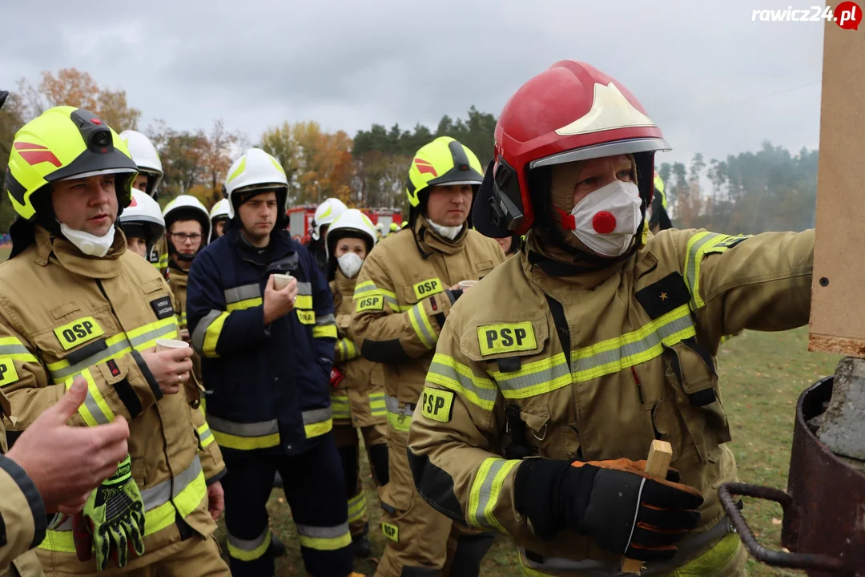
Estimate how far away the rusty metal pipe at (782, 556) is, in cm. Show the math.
Edges: (719, 488), (857, 574)
Real span ≈ 26.8 cm
Apparent span = √((857 - 719)² + (574 - 488)²) = 163 px
Focal length ≈ 620 px
Depth = focal length · real span / apparent span = 620 · 26.8 / 163 = 101.9 cm
